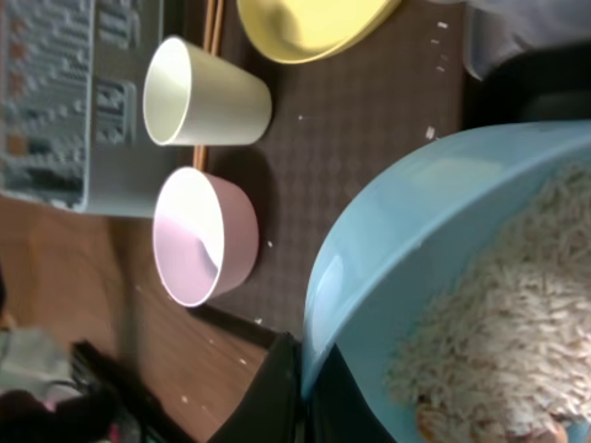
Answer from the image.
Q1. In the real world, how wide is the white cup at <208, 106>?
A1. 6.6 centimeters

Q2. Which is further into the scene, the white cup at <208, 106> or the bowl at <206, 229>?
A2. The bowl

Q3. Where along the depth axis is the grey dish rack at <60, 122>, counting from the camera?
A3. 72.2 centimeters

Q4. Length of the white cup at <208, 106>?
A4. 9.9 centimeters

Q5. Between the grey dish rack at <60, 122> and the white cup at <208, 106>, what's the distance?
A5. 58.4 centimeters

